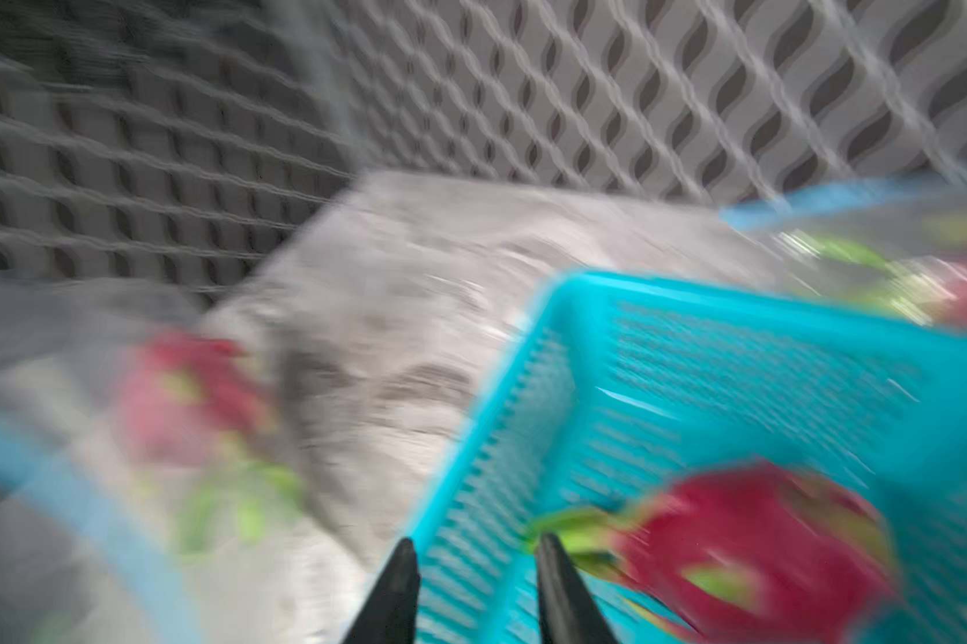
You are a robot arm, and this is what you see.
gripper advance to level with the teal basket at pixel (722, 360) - 18.4 cm
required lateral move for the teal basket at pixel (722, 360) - right
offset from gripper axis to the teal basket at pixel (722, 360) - 17.3 cm to the right, 5.0 cm down
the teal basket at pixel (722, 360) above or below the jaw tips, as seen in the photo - above
